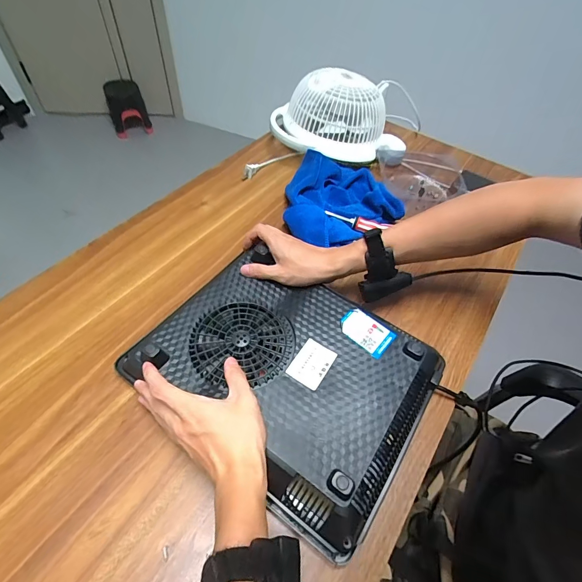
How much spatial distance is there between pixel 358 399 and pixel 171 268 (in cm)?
35.6

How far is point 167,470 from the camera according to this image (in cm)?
38.2

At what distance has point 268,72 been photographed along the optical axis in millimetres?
885

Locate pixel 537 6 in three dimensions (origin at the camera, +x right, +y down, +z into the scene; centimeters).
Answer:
(34.4, -39.7, 48.3)

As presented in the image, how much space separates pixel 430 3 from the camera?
16.50 inches

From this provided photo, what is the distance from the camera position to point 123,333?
484 mm

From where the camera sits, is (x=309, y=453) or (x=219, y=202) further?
(x=219, y=202)

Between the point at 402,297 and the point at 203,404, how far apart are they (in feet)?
1.152

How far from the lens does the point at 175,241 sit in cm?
60.6

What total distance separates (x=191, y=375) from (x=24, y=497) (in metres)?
0.204

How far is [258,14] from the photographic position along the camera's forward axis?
70.5cm

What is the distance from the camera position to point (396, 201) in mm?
623

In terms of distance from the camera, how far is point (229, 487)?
29.3cm

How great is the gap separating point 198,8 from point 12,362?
922 mm

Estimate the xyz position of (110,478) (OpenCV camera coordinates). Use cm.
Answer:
(-19.6, 20.3, 37.6)

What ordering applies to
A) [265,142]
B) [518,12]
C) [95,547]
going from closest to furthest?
[95,547] < [518,12] < [265,142]

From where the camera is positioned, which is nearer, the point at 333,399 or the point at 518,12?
the point at 333,399

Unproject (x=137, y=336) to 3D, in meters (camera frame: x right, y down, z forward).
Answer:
(-0.214, 0.064, 0.484)

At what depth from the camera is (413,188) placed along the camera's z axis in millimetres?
731

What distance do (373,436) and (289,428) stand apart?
8.8 cm

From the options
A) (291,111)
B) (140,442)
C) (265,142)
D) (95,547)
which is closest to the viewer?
(95,547)

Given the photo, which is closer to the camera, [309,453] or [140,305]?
[309,453]

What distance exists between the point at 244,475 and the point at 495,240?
37.7 cm
